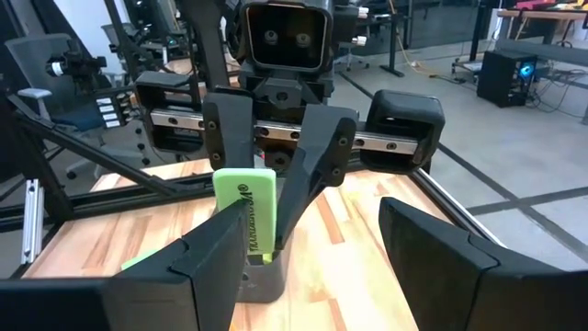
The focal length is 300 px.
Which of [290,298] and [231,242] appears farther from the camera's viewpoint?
[290,298]

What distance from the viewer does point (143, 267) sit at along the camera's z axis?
6.2 cm

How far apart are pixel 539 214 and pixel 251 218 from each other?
82.81 inches

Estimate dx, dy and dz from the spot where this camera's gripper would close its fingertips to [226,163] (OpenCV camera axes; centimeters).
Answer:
(-4.4, -1.9, 4.5)

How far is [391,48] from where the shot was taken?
4699 millimetres

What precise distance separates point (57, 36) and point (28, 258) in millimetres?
2369

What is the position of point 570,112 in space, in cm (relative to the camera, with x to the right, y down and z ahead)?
(248.6, -45.8, 266.7)

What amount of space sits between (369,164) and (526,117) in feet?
11.008

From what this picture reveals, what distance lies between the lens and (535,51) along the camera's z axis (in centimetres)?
289.0

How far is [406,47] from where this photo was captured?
5192mm

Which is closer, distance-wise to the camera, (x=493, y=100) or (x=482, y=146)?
(x=482, y=146)

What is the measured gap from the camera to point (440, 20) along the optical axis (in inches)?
194.33

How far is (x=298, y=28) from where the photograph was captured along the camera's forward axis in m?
0.163

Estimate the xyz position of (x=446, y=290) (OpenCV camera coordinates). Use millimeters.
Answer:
(36, 29, 69)

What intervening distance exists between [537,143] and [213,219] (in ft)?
9.744

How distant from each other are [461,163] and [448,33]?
380.9cm

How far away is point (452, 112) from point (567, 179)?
1.311 metres

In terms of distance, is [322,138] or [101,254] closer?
[322,138]

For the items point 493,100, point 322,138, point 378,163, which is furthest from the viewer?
point 493,100

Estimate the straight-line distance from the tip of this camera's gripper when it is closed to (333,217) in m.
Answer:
0.448

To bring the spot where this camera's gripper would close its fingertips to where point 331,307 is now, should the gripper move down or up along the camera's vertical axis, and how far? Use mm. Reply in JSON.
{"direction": "down", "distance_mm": 168}

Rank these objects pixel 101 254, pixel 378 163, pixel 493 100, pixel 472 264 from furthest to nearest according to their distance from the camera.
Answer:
pixel 493 100 → pixel 101 254 → pixel 378 163 → pixel 472 264

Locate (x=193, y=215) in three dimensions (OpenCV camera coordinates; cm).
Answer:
(-19.6, 10.2, 59.2)

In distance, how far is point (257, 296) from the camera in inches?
15.58

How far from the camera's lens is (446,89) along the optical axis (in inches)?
144.77

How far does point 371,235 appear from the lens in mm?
494

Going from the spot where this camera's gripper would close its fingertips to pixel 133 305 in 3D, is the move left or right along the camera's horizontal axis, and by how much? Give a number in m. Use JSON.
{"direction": "left", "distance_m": 0.033}
